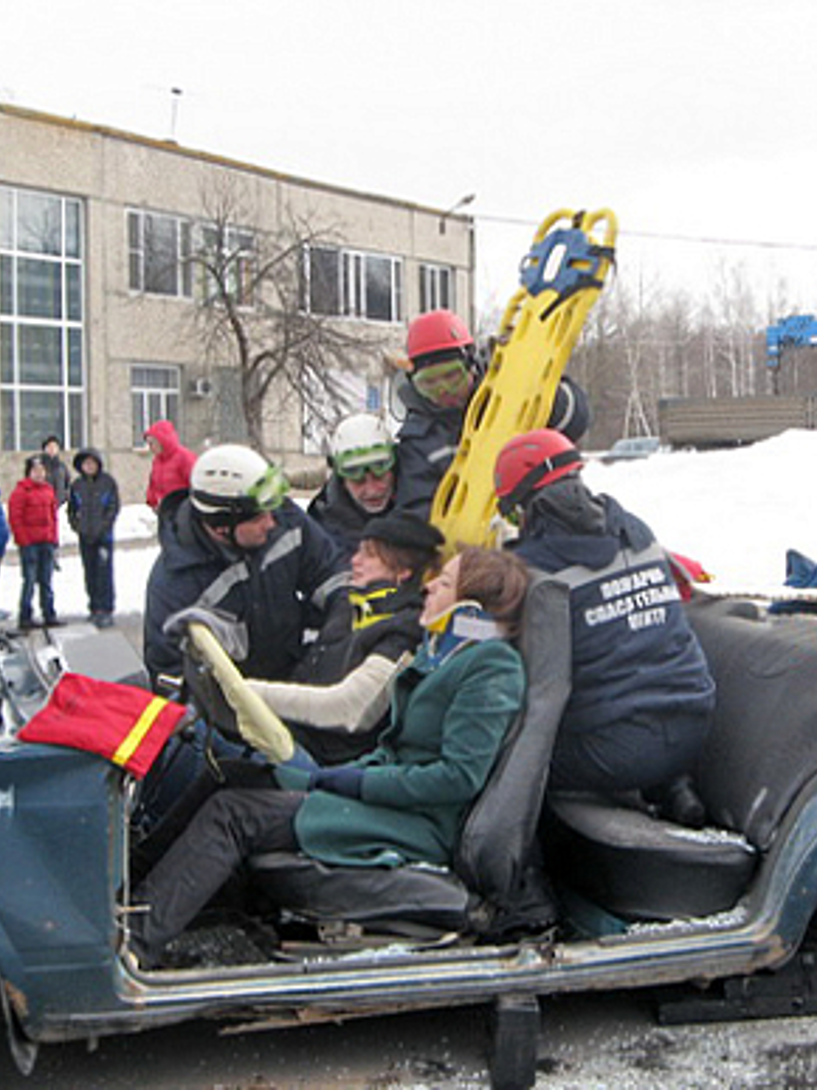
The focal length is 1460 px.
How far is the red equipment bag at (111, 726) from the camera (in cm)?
351.0
